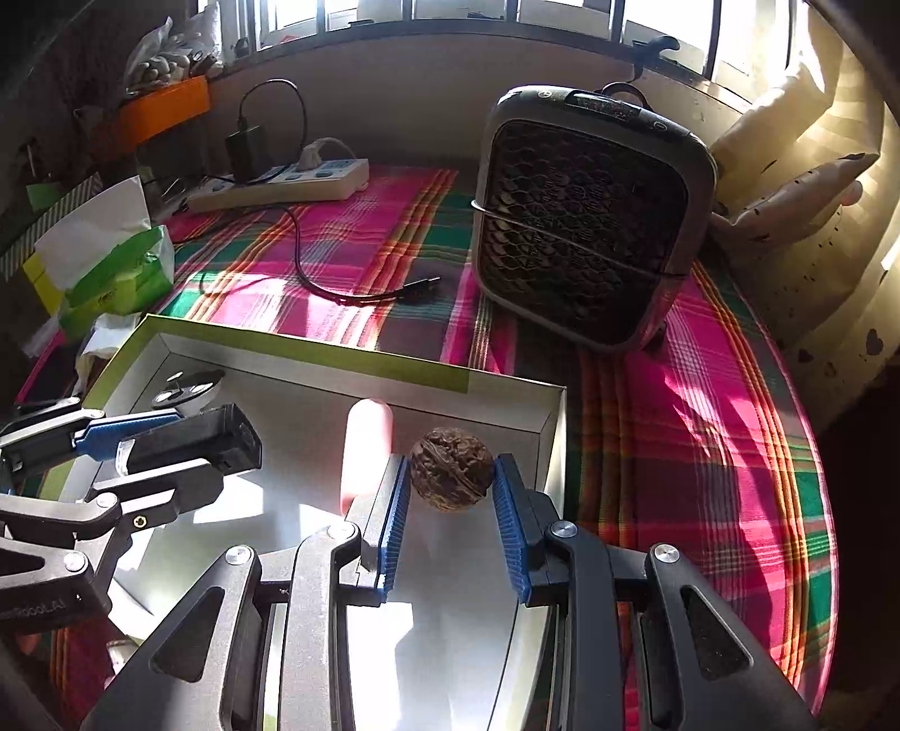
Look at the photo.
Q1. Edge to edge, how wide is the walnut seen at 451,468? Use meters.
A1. approximately 0.029 m

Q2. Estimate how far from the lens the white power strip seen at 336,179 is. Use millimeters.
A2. approximately 302 mm

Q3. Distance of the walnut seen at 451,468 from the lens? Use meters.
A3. approximately 0.112 m

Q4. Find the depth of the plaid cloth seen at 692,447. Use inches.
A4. approximately 5.9 in

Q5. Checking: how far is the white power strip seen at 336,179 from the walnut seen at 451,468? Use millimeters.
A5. approximately 323 mm

